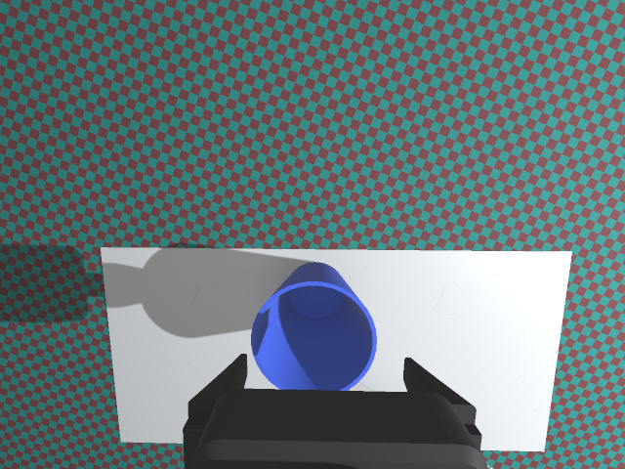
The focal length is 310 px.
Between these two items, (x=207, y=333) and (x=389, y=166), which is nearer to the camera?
(x=389, y=166)

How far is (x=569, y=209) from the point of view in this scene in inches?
12.12

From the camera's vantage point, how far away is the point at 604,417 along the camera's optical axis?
0.342 m

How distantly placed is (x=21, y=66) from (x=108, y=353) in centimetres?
29.9

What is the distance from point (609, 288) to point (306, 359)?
0.318m

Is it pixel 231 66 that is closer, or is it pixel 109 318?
pixel 231 66

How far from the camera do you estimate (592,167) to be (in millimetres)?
301

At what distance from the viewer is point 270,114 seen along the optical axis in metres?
0.300

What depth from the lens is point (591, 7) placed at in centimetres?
27.9

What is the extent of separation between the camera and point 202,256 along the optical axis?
0.323 metres

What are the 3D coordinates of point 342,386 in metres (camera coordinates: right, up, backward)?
(0.022, -0.111, -0.228)

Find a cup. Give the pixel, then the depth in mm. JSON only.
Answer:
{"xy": [313, 332], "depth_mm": 301}

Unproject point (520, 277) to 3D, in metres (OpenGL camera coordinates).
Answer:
(0.212, -0.043, -0.319)

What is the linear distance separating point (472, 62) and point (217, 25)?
0.780ft

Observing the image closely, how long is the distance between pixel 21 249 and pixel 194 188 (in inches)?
7.75

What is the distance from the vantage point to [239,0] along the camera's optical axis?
0.285 metres

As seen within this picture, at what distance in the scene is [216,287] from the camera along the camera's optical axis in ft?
1.075
